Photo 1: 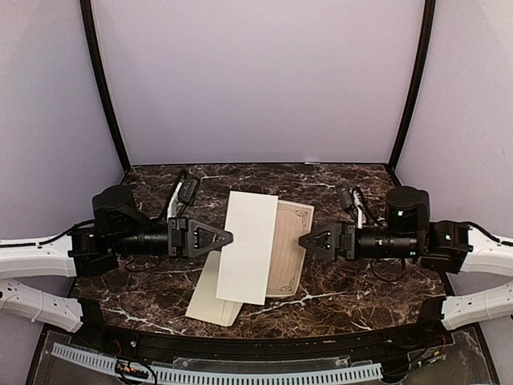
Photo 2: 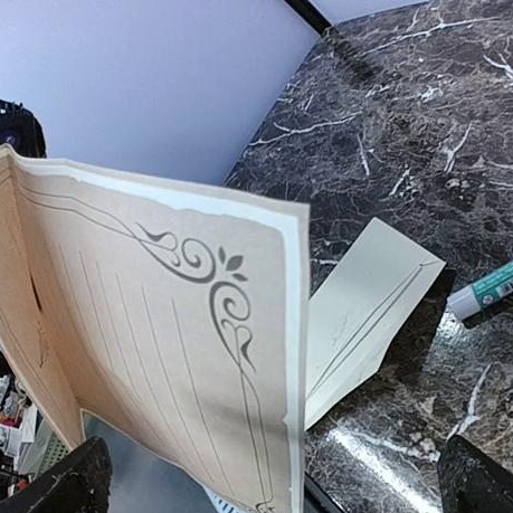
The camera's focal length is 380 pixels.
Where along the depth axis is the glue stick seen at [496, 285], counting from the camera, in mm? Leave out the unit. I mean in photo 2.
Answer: 268
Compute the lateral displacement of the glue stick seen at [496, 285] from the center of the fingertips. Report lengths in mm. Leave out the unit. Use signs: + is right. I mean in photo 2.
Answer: 175
